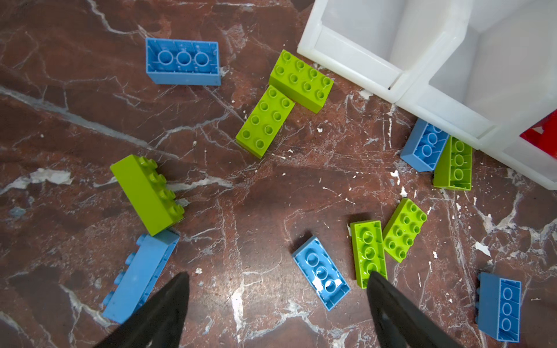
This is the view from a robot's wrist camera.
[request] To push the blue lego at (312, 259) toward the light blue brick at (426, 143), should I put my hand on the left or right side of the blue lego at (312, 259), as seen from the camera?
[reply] left
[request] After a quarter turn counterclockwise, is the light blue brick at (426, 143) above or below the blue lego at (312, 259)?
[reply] above
